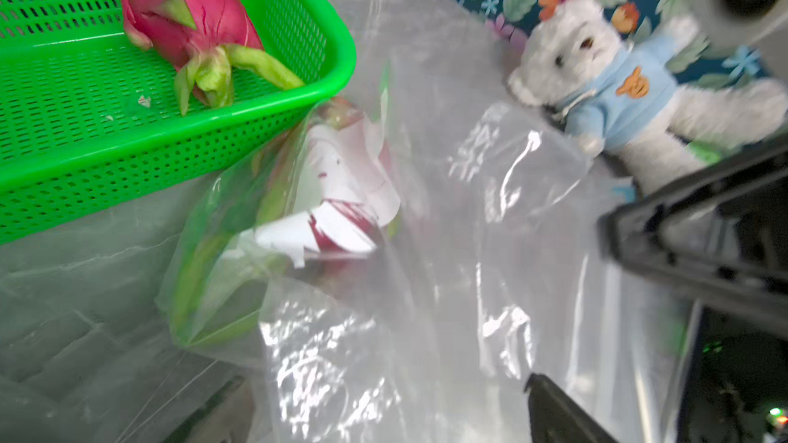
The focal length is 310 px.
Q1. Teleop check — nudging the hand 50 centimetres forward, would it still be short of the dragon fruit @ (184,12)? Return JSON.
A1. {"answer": false}

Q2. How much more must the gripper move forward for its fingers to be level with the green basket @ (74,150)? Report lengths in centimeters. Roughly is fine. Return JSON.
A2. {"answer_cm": 12}

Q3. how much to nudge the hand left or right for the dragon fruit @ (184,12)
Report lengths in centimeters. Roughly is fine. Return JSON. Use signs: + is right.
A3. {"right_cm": -17}

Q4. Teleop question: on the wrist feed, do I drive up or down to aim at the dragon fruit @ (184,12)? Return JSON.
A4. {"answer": "up"}

